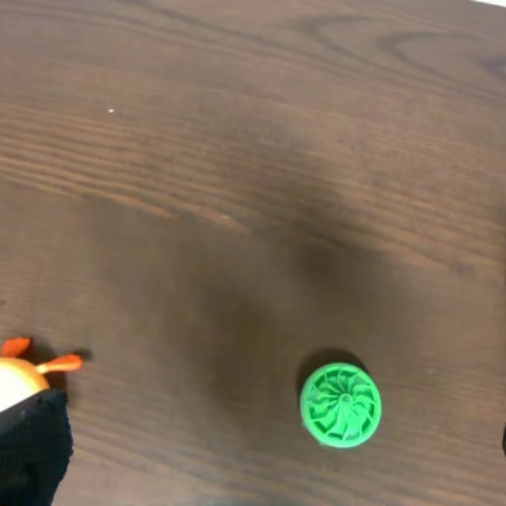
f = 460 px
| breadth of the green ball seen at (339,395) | 51 millimeters. |
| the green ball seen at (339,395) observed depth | 289 millimeters. |
